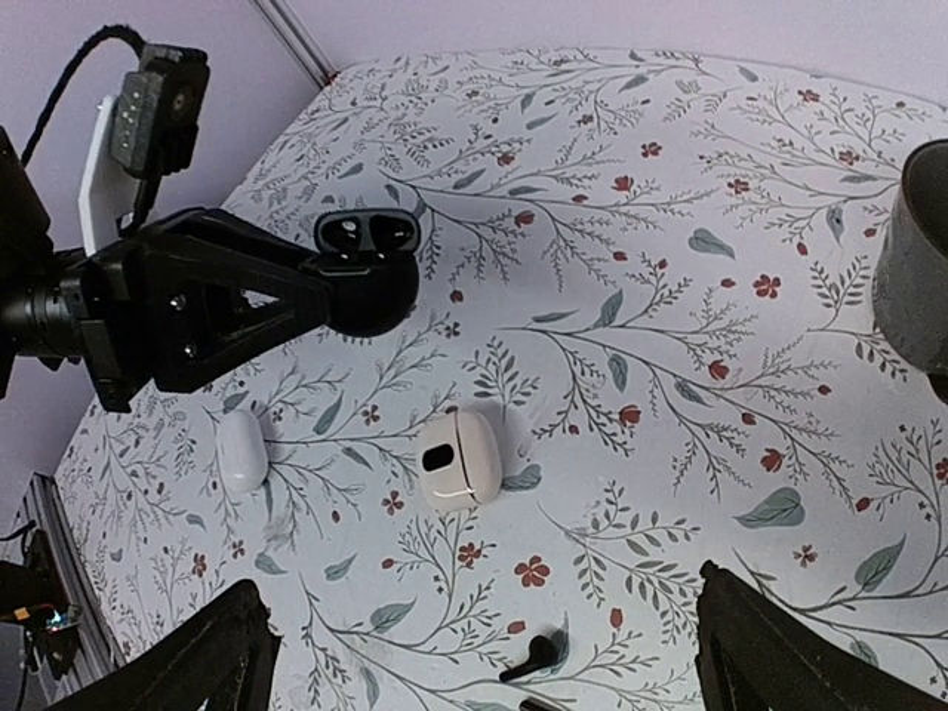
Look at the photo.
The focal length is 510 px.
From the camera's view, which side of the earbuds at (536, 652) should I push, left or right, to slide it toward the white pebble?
right
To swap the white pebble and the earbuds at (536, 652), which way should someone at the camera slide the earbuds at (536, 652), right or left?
left
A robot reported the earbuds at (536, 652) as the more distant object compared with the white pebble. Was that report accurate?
no
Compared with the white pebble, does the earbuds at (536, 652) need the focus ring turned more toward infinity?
no
